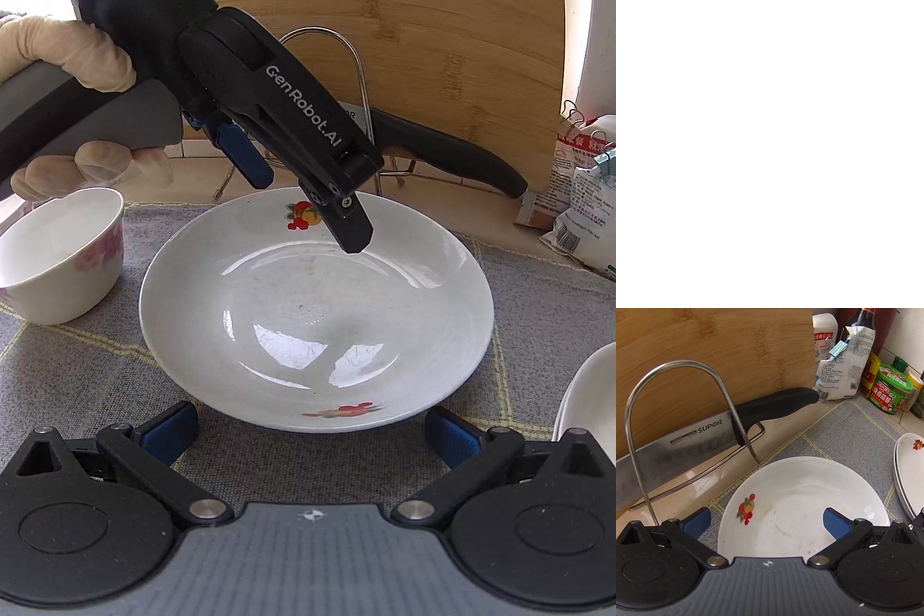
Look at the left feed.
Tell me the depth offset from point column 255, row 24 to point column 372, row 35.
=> By about 124mm.
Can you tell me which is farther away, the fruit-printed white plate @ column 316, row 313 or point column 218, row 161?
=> Point column 218, row 161, it's more distant.
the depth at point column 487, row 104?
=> That's 213mm.
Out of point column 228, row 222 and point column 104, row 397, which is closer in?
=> That would be point column 104, row 397.
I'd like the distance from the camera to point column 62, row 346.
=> 175mm from the camera.
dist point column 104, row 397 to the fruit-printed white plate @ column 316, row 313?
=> Looks like 122mm.
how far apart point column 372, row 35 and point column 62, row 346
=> The distance is about 306mm.
